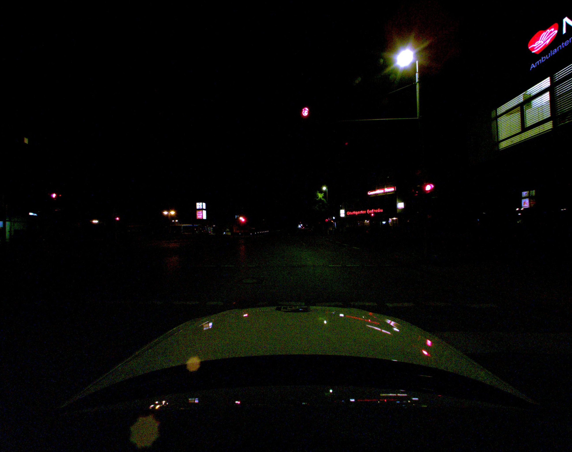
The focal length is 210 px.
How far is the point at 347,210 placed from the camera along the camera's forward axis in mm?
40273

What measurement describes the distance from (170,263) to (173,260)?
0.78 metres

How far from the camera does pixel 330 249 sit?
13.8 m

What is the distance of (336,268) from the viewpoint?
7.83m

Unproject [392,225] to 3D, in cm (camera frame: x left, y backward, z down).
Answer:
(-1777, -3704, 18)

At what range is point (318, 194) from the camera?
38.0 meters

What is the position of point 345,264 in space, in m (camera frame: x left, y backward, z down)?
(-2.17, -8.45, 1.55)

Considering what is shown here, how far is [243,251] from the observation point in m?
13.5

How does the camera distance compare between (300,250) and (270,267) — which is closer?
(270,267)

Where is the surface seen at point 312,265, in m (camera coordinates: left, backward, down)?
(-0.87, -8.22, 1.56)

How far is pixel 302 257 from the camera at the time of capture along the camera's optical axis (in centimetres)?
1046

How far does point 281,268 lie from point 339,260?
3.02 m

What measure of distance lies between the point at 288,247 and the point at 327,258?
20.0 ft

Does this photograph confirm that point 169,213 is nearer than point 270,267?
No

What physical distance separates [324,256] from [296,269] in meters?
3.80

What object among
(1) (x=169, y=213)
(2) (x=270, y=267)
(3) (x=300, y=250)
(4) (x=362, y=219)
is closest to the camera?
(2) (x=270, y=267)

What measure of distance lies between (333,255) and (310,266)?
352 cm

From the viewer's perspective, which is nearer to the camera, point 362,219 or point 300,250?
point 300,250

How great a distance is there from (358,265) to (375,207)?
30410 millimetres

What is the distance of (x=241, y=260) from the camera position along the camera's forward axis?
393 inches

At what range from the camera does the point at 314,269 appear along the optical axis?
739 cm

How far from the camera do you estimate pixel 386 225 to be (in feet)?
120

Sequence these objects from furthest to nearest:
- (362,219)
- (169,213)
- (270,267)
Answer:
1. (362,219)
2. (169,213)
3. (270,267)
